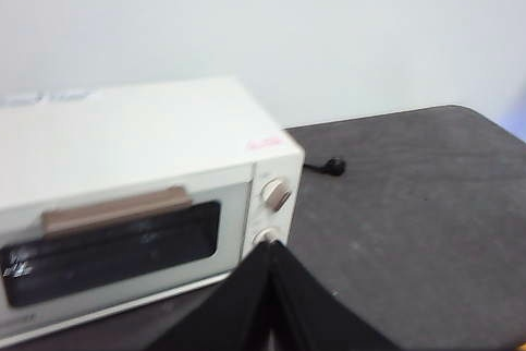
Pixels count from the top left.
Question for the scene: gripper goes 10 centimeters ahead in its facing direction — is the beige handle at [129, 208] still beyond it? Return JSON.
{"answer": true}
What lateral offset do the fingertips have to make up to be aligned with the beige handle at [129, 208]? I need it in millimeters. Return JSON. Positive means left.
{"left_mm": 131}
